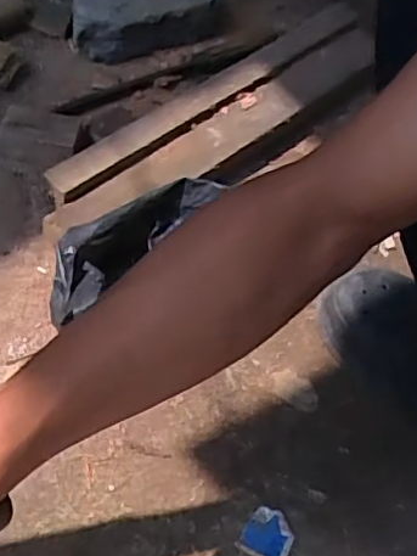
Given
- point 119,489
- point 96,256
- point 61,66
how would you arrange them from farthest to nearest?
point 61,66, point 96,256, point 119,489

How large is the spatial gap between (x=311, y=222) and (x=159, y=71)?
2.234 ft

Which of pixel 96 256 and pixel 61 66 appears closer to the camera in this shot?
pixel 96 256

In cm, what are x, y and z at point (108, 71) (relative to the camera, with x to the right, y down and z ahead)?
(-14.1, -28.4, 98.2)

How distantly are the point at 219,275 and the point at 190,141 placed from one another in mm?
527

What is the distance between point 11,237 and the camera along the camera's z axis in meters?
0.768

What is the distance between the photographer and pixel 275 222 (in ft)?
1.173

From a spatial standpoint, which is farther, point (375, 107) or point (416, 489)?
point (416, 489)

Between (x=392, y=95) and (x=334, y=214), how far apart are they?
0.061 m

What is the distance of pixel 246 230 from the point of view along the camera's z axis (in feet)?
1.161

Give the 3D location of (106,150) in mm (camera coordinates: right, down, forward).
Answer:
(-115, -141, 782)

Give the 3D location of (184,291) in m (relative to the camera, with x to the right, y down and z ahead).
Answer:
(-0.013, 0.007, 0.344)

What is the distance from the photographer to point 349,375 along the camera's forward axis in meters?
0.716

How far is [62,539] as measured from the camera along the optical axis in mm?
582

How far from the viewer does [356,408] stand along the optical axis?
70.3cm

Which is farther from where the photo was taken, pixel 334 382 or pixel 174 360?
pixel 334 382

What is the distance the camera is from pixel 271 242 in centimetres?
35.9

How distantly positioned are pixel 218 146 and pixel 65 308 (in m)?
0.319

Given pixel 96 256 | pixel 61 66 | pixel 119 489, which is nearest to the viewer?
pixel 119 489

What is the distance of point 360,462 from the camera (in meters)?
0.675

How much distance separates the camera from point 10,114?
0.862 m

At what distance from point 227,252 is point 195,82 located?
2.135 ft

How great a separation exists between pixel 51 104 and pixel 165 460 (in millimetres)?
515
